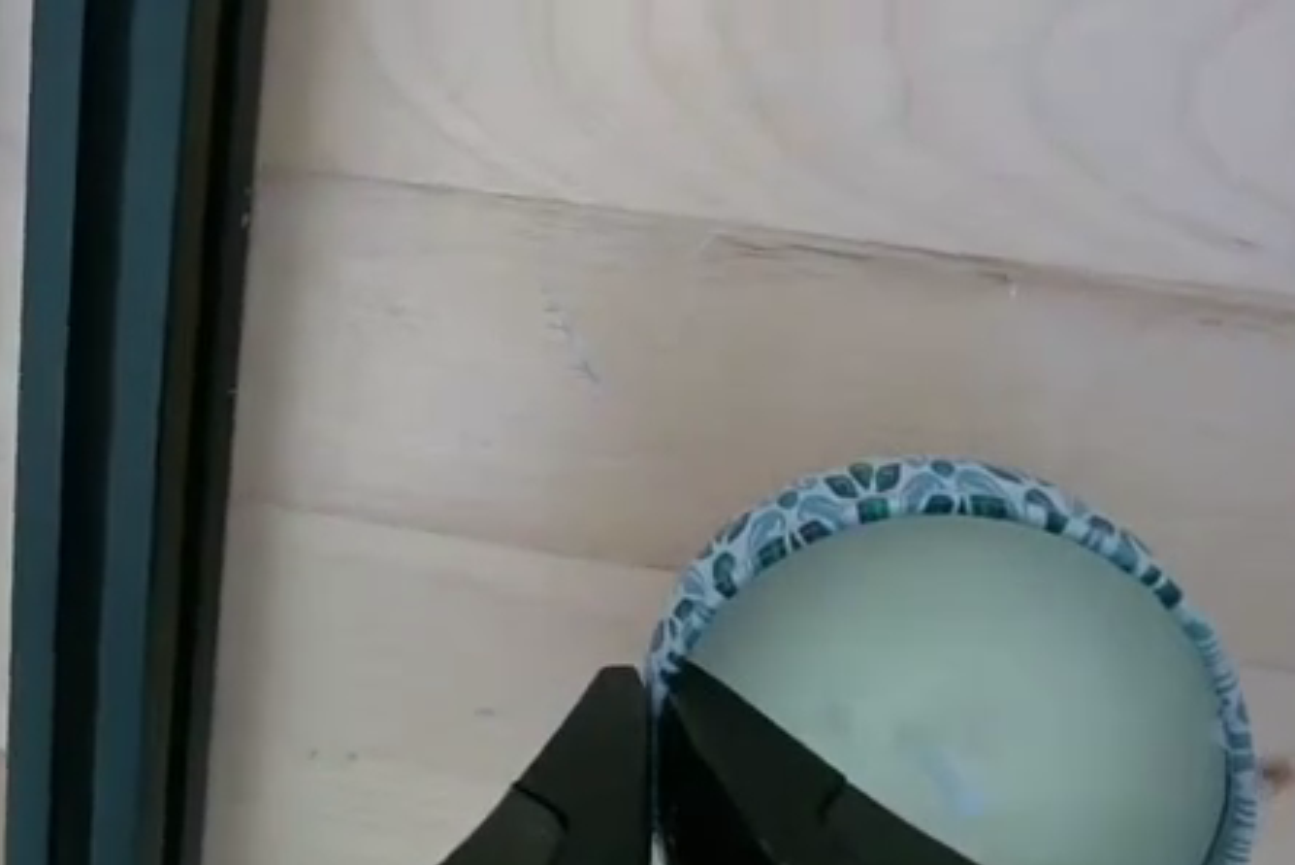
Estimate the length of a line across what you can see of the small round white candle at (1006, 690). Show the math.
Actual size ≈ 5.8 cm
Opposite edges: (802, 554), (1214, 829)
Size in the image = √((1214 - 802)² + (829 - 554)²) = 495 px
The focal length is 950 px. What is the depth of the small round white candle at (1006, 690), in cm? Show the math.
Depth = focal length · actual size / size in the image = 950 · 5.8 / 495 = 11.1 cm
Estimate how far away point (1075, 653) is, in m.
0.115
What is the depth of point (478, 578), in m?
0.132
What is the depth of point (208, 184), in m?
0.122
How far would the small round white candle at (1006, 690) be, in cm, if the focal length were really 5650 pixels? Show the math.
Depth = focal length · actual size / size in the image = 5650 · 5.8 / 495 = 66.2 cm
